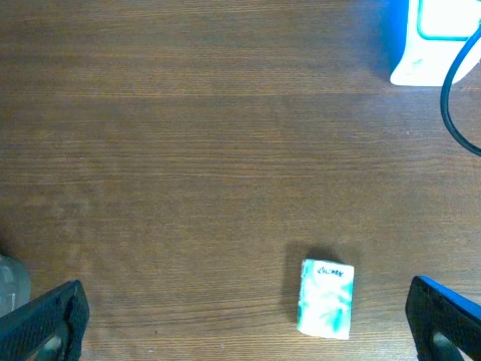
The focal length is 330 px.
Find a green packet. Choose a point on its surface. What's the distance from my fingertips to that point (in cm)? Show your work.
Where the fingertips would meet: at (246, 296), depth ≈ 9.5 cm
Green packet: at (327, 276), depth ≈ 34.6 cm
Ahead = object depth - fingertip depth = 34.6 - 9.5 = 25.1 cm
Right of the fingertips ≈ 8.3 cm
Down from the fingertips ≈ 6.7 cm
Straight-line distance = √(ahead² + right² + down²) = √(25.1² + 8.3² + 6.7²) = 27.3 cm
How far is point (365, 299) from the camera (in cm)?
36.9
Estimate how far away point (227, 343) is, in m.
0.36
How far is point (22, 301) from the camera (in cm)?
33.7
